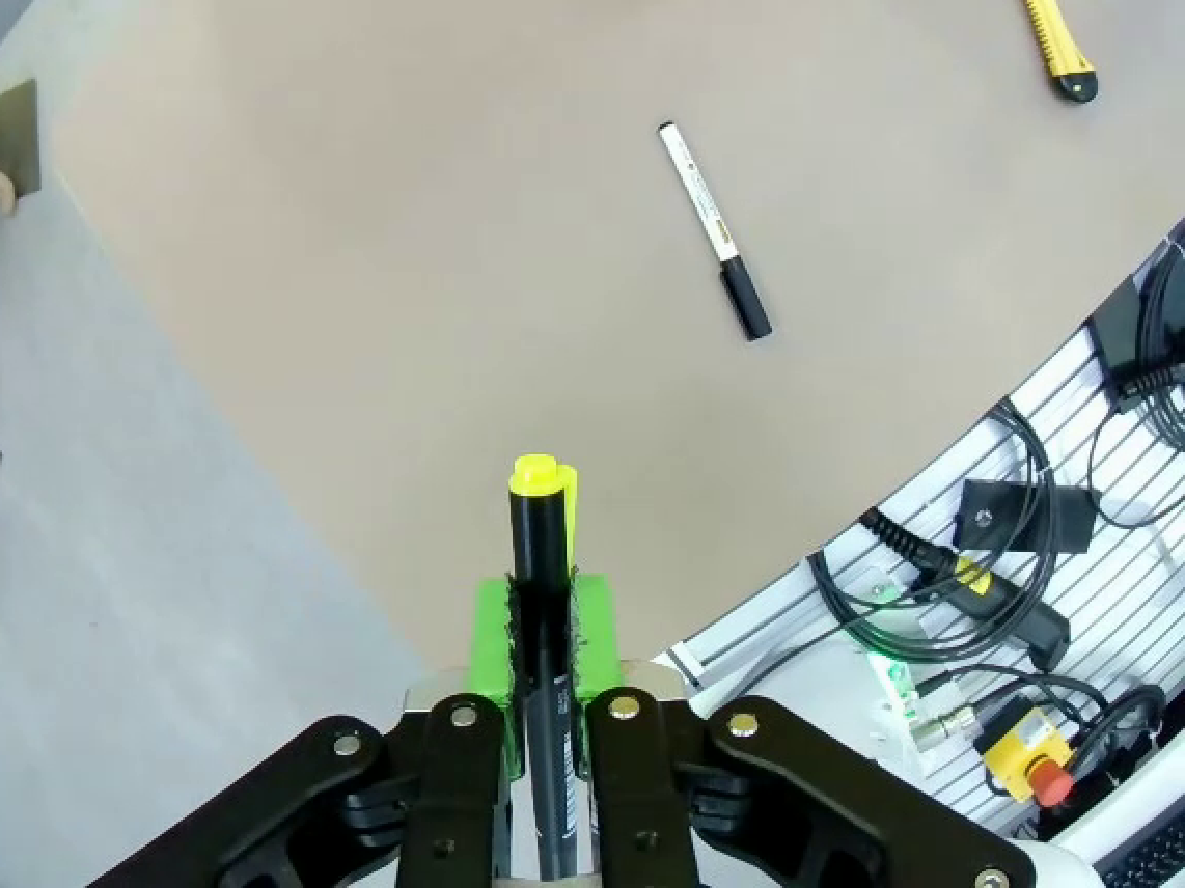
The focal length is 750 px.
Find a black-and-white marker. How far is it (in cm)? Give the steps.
Position in the image: (735, 276)
Opposite edges: (668, 124), (761, 337)
Span in the image = √((761 - 668)² + (337 - 124)²) = 232 px
Physical span ≈ 13.7 cm
Depth = focal length × physical span / span in the image = 750 × 13.7 / 232 = 44.3 cm
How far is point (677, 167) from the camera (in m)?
0.422
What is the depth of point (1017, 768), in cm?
52.5
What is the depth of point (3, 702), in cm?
179.2
